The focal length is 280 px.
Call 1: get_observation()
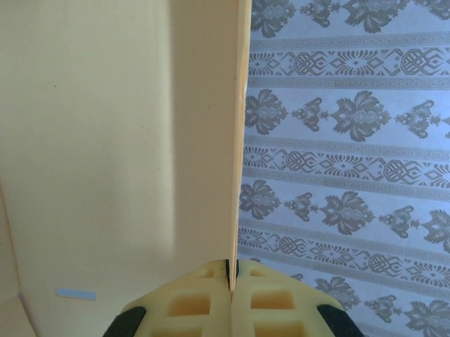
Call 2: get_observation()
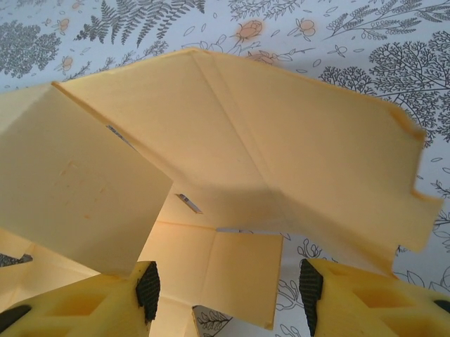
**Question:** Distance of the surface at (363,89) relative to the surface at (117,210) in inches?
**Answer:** 6.8

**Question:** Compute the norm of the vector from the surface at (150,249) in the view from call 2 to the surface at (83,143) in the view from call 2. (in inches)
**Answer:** 4.3

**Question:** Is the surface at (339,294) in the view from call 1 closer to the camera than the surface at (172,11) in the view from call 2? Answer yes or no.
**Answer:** no

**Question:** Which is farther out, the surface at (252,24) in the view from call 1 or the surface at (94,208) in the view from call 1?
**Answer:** surface at (252,24) in the view from call 1

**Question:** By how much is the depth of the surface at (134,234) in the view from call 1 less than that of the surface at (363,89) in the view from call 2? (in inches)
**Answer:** 1.1

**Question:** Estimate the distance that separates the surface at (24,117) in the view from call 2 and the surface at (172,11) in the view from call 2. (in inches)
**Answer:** 9.3

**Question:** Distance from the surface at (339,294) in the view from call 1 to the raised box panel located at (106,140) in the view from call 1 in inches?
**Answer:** 17.1

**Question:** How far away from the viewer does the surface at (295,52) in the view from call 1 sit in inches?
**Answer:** 15.3

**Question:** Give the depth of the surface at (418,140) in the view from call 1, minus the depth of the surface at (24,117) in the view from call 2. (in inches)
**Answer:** 11.5

